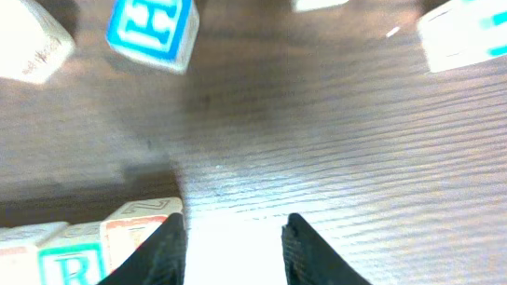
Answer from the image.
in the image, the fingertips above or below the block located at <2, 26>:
below
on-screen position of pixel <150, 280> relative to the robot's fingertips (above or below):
below
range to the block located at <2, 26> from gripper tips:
12.7 cm
